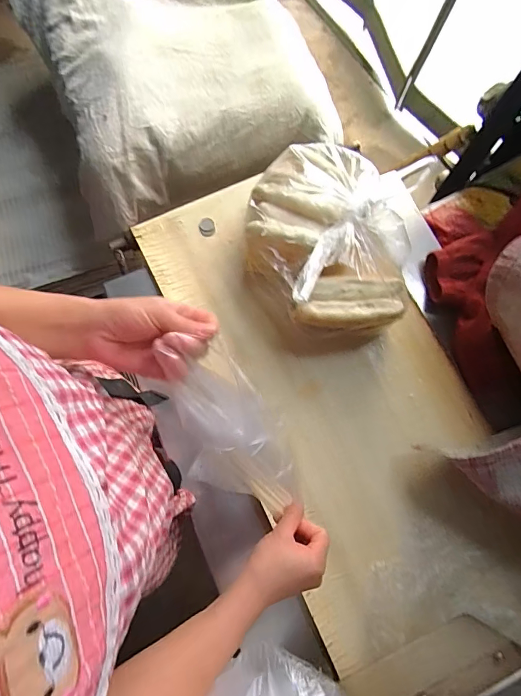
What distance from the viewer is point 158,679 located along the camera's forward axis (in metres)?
0.342

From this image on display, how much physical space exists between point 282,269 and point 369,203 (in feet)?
0.499

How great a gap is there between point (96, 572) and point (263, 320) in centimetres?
47.3

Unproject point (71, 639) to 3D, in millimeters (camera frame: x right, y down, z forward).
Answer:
(-81, 125, 171)

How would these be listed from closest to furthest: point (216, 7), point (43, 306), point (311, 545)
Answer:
1. point (43, 306)
2. point (311, 545)
3. point (216, 7)

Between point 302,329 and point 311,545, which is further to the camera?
point 302,329

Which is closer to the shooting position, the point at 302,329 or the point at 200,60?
the point at 302,329

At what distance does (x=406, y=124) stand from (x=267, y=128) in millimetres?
1515

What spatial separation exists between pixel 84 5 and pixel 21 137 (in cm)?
36.7

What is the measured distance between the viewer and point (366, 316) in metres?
0.571

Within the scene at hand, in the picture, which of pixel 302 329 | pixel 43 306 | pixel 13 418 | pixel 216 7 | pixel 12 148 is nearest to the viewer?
pixel 13 418

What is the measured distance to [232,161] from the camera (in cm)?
77.9

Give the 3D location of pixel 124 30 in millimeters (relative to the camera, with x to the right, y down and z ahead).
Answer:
(-258, -601, 752)

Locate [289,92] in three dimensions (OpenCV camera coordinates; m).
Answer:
(0.057, -0.497, 0.772)

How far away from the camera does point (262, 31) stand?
0.815m

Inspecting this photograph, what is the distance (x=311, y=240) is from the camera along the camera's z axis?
21.97 inches

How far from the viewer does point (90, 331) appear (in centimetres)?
33.3

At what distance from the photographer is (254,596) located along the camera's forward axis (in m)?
0.392

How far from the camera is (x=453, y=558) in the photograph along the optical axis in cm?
58.4

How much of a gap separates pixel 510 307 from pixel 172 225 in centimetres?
53.3

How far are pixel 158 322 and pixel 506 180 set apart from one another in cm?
83.4

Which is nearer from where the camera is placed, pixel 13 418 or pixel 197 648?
pixel 13 418

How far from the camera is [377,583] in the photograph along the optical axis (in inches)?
22.59
